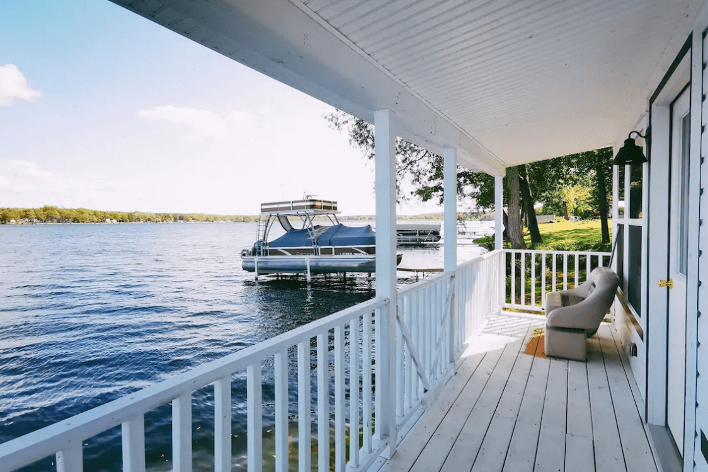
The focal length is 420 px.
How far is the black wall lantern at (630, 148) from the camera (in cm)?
280.1
